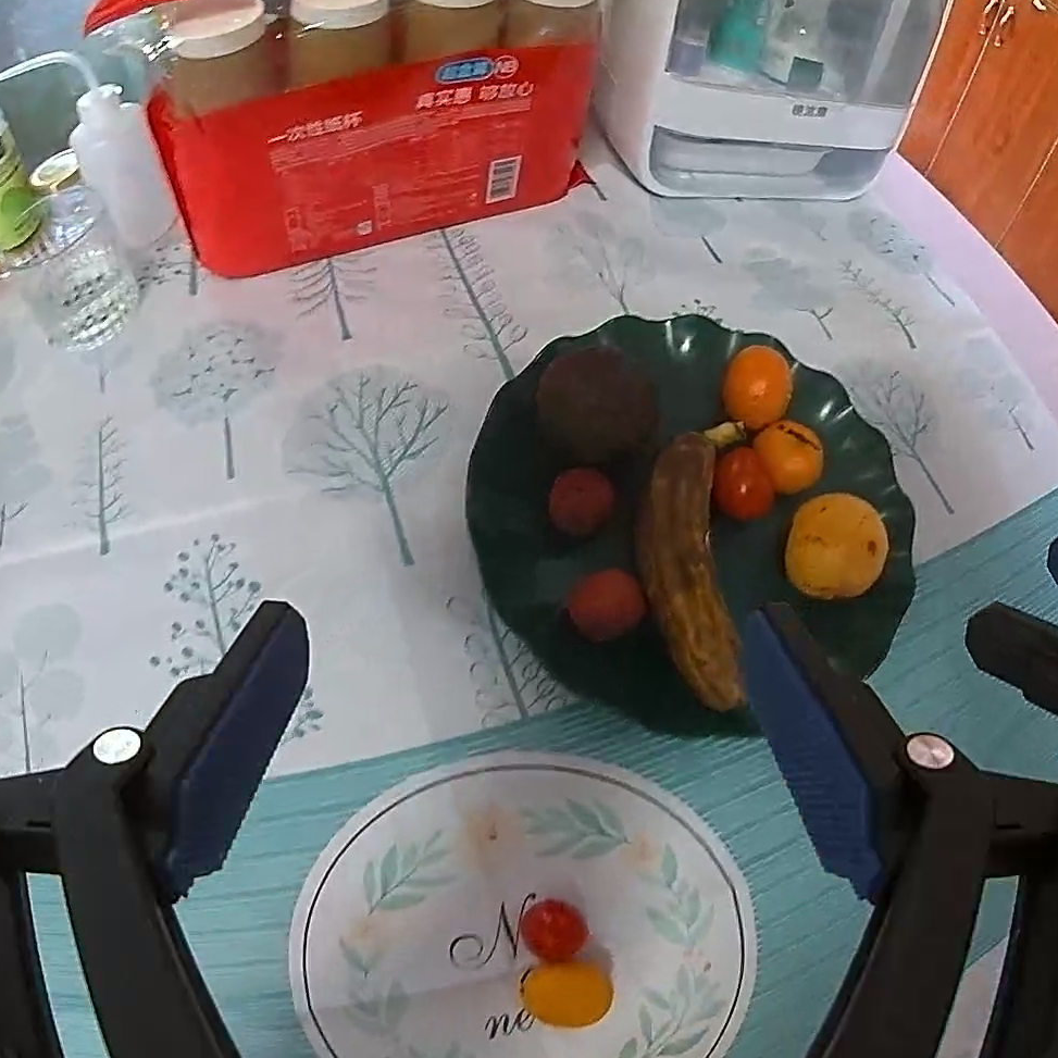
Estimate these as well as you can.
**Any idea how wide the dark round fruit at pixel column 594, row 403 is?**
6.0 centimeters.

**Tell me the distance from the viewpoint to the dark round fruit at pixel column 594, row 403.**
31.6 centimeters.

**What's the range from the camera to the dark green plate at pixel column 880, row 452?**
34.3 centimeters.

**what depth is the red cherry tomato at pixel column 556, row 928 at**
21.3 centimeters.

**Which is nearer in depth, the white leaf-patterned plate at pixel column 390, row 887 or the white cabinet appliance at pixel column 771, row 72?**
The white leaf-patterned plate.

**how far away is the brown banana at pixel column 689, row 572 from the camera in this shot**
28.3 centimeters.

